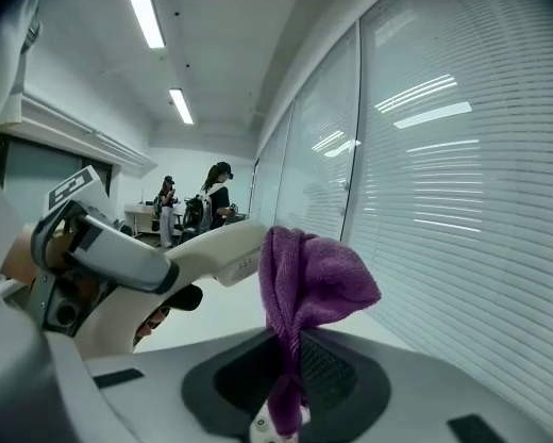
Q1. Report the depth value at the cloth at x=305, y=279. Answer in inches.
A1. 3.9

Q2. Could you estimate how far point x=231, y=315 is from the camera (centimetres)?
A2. 36.7

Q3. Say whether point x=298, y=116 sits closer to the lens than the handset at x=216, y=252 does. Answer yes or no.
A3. No

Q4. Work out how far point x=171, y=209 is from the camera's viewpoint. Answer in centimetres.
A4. 329.7

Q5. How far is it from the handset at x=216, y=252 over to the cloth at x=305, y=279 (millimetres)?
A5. 67

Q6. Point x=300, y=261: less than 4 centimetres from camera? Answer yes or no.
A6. No

